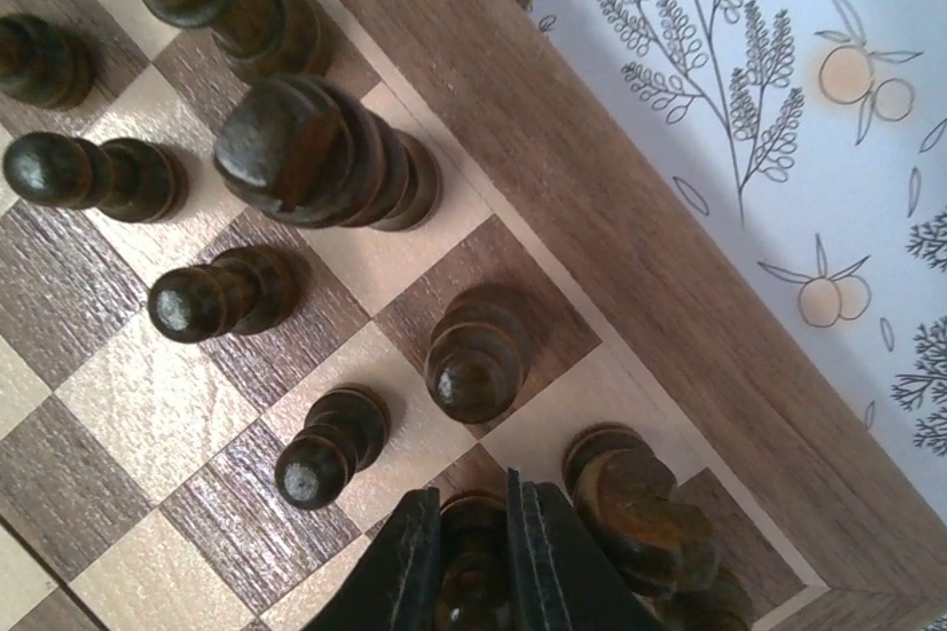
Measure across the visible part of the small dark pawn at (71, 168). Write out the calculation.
Real span ≈ 2.8 cm
Edges: (4, 155), (186, 192)
Apparent span = √((186 − 4)² + (192 − 155)²) = 186 px
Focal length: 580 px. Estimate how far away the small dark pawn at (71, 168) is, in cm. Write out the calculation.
Distance from the camera = focal length × real span / apparent span = 580 × 2.8 / 186 = 8.7 cm
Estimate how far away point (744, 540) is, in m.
0.11
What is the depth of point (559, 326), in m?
0.10
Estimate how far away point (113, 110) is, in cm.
10.5
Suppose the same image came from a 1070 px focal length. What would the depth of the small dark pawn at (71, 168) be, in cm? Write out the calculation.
Distance from the camera = focal length × real span / apparent span = 1070 × 2.8 / 186 = 16.1 cm
